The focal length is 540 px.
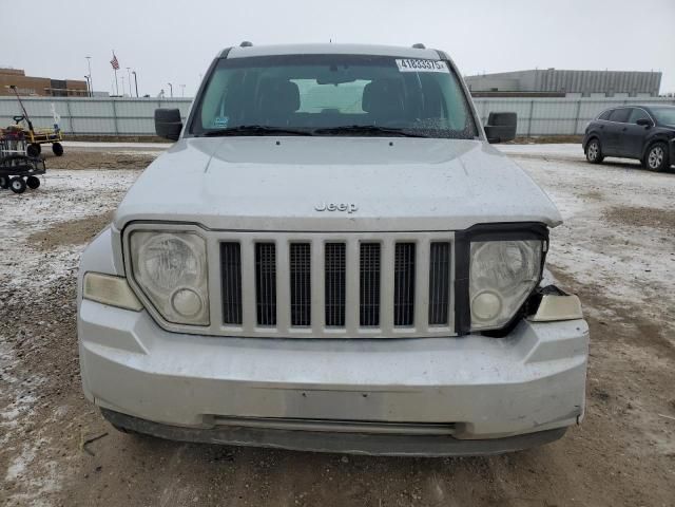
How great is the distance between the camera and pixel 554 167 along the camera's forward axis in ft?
50.2

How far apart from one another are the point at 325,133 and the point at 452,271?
56.5 inches

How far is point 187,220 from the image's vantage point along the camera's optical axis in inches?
79.2

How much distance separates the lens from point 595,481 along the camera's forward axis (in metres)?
2.44

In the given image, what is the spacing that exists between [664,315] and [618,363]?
1.17 m

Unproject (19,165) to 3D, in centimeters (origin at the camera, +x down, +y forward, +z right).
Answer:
(-167, 1017, -604)

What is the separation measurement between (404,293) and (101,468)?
1.67 metres

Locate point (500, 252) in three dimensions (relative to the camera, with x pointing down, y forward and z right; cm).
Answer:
(0, 209, 64)

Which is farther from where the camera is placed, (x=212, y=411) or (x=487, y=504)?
(x=487, y=504)

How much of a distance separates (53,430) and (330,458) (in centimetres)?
146

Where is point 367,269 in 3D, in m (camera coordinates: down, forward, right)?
(0.06, 2.01, 0.11)

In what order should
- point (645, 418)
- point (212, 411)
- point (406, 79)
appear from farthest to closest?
point (406, 79) → point (645, 418) → point (212, 411)

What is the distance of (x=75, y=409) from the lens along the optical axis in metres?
2.98

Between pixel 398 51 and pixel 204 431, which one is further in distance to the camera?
pixel 398 51

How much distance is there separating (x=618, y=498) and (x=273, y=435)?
155 cm

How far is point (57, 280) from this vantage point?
5.07 meters

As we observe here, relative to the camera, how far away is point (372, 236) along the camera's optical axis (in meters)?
1.96

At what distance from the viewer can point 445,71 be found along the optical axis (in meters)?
3.66

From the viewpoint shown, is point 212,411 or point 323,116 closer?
point 212,411

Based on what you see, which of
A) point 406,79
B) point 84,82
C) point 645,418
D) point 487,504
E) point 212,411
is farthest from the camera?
point 84,82

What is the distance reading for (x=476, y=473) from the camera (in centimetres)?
250

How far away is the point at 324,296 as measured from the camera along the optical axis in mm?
2012

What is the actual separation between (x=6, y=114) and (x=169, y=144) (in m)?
9.45
